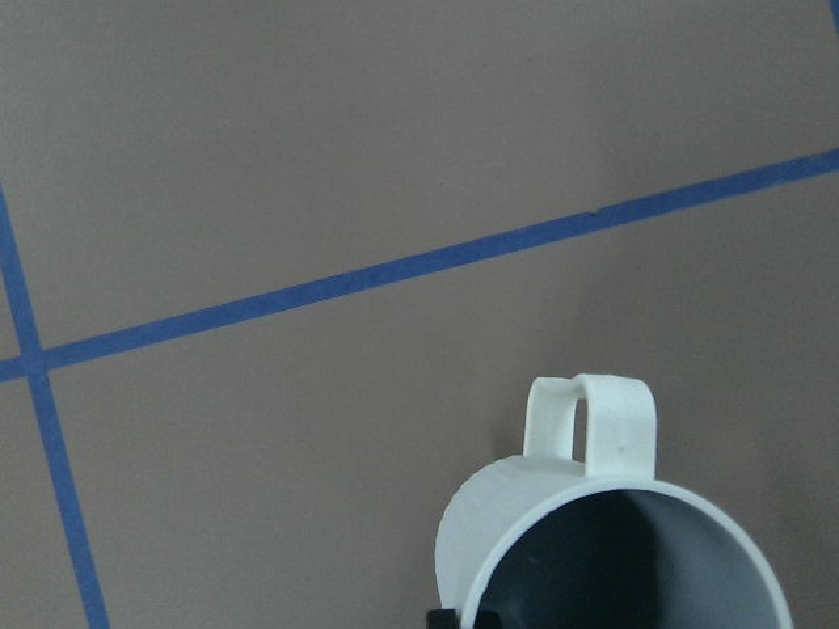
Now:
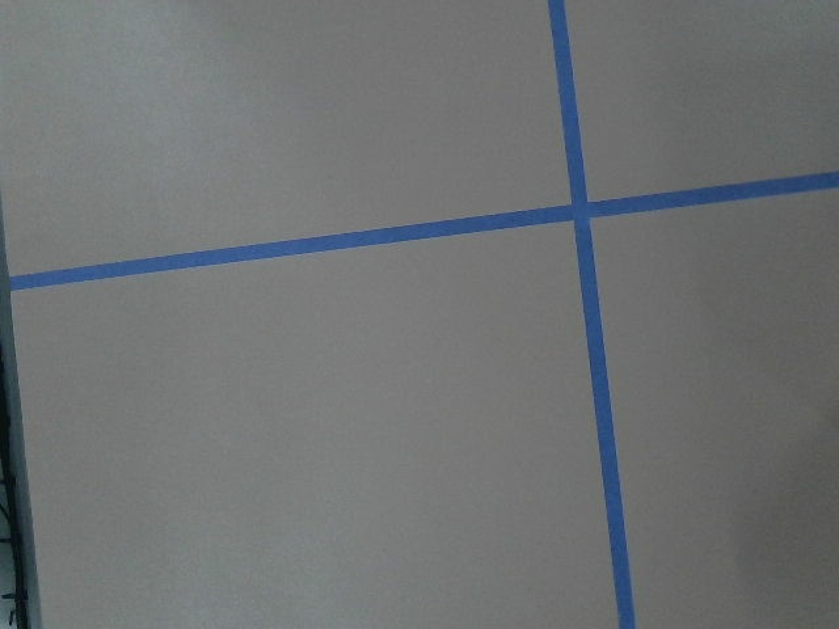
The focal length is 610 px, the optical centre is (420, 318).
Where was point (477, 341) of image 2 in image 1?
out of view
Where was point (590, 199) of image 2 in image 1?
[44, 348]
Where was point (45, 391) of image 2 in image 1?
out of view
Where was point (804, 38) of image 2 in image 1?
[286, 102]
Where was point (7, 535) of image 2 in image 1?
out of view
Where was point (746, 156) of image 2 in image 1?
[235, 265]
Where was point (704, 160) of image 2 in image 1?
[183, 277]
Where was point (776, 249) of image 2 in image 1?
[289, 383]
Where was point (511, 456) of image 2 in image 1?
out of view
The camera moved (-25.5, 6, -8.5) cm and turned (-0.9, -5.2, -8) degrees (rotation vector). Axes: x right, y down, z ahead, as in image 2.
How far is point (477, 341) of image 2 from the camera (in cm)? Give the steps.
In image 1: out of view, so can't triangulate
Estimated depth ≈ 39.2 cm
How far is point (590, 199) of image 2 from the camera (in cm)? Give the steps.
In image 1: (44, 348)
Lens distortion: small
Corrected for the turn = (44, 348) rotated by (0.9, 5.2, 8) degrees = (117, 291)
Shift in x = 117 - 590 = -473 px
Pixels from centre = 117 - 420 = -303 px
Depth = (focal length * move right - pixels from centre * move ahead) / shift = (610 * (-25.5) - (-303) * (-8.5)) / (-473) = (-15555 - 2575.5) / (-473) = -18130.5 / (-473) = 38.3 cm
